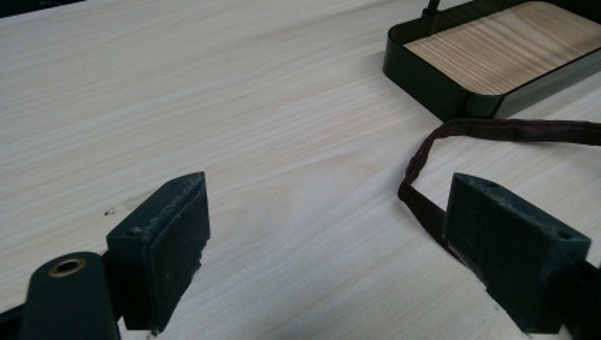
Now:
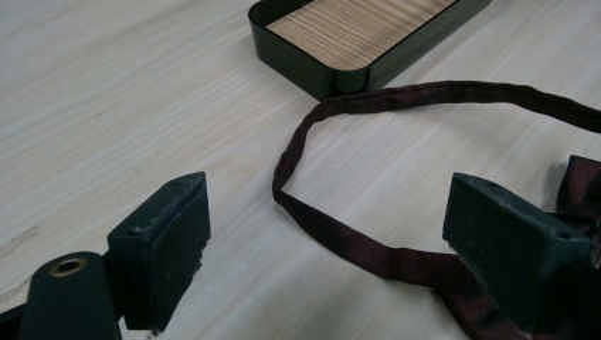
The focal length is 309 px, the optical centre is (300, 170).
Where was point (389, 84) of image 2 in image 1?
[514, 115]
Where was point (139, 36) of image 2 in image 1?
[278, 39]
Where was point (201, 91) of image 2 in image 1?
[332, 93]
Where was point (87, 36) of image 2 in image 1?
[235, 33]
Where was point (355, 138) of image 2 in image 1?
[476, 159]
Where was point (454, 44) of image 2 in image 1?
[584, 91]
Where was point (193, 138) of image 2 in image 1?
[323, 130]
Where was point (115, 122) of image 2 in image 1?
[256, 105]
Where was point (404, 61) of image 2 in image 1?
[533, 98]
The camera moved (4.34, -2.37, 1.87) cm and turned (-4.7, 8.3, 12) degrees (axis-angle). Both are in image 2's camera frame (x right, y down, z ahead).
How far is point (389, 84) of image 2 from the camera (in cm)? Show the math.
Match in image 1: (514, 115)
Lens distortion: small
Without the rotation = (514, 115) rotated by (4.7, -8.3, -12) degrees = (440, 57)
Disparity in x = 440 - 389 = 51 px
Pixels from centre = 440 - 300 = 140 px
Depth = (focal length · move right - pixels from centre · move ahead) / disparity = (309 · 4.34 - 140 · 1.87) / 51 = (1341.06 - 261.8) / 51 = 1079.26 / 51 = 21.2 cm
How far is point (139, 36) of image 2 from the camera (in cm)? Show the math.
Match in image 1: (278, 39)
Lens distortion: small
Without the rotation = (278, 39) rotated by (4.7, -8.3, -12) degrees = (199, 17)
Disparity in x = 199 - 139 = 60 px
Pixels from centre = 199 - 300 = -101 px
Depth = (focal length · move right - pixels from centre · move ahead) / disparity = (309 · 4.34 - (-101) · 1.87) / 60 = (1341.06 - (-188.87)) / 60 = 1529.93 / 60 = 25.5 cm
